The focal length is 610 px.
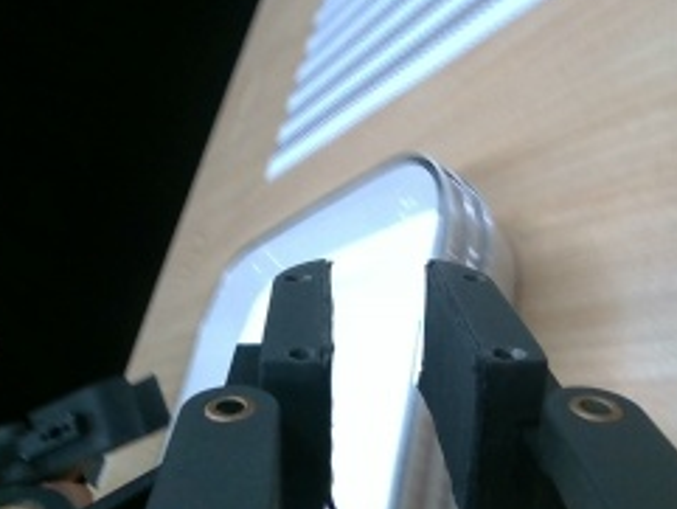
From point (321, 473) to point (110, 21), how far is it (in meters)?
1.021

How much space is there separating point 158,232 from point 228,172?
0.560 metres

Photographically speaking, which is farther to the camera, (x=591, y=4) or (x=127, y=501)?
(x=591, y=4)

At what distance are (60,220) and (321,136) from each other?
2.313 feet

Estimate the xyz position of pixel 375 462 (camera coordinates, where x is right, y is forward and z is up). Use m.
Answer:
(0.010, 0.167, -0.057)

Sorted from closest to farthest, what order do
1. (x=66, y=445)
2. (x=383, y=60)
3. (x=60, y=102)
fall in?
(x=66, y=445) → (x=383, y=60) → (x=60, y=102)

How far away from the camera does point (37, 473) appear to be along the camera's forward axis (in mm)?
223

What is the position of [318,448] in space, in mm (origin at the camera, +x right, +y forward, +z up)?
(-2, 71, -23)

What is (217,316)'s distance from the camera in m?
0.244

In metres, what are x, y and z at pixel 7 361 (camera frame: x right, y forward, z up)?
(-0.470, 0.850, -0.151)

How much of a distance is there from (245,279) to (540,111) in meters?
0.125

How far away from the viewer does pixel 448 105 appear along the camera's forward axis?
22.2 centimetres

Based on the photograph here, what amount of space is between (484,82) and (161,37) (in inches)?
35.35

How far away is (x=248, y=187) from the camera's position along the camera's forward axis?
387mm

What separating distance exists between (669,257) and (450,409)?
0.074m

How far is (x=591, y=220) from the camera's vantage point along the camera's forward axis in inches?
5.72

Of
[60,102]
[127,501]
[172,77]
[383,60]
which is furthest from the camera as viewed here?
[172,77]

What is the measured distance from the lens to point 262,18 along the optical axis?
0.565m

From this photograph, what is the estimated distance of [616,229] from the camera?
0.138 meters

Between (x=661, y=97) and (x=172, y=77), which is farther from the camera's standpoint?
(x=172, y=77)

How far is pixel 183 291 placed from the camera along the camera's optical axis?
1.396 ft

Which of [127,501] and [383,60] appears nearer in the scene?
[127,501]

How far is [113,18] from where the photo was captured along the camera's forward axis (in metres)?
0.950
